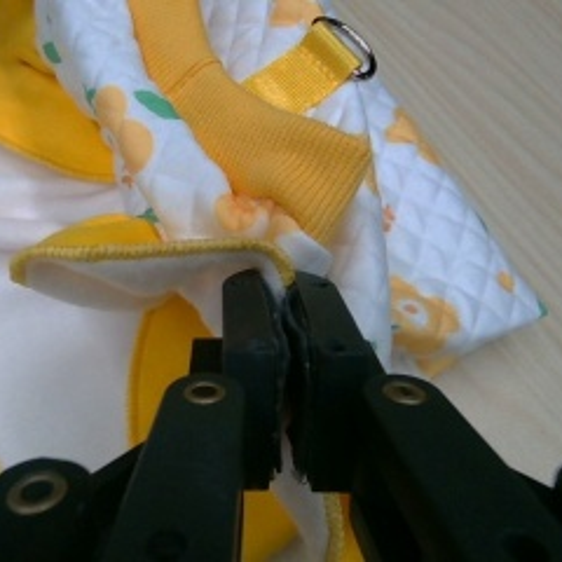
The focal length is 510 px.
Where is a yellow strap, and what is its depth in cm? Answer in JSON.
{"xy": [305, 76], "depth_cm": 15.5}
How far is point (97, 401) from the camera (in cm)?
15.0
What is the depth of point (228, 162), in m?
0.097
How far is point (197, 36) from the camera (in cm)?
11.9
